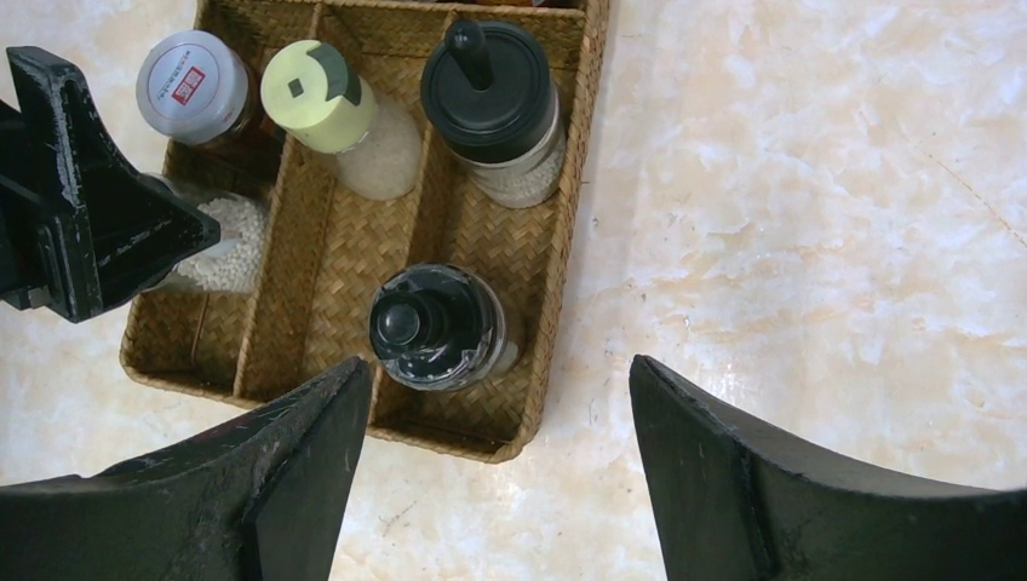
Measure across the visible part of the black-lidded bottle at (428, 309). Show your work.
True size ≈ 6.1 cm
Edge pixels: (407, 267), (467, 387)
Size in the image = √((467 − 407)² + (387 − 267)²) = 134 px
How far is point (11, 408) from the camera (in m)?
0.396
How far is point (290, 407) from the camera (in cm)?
10.1
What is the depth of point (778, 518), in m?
0.068
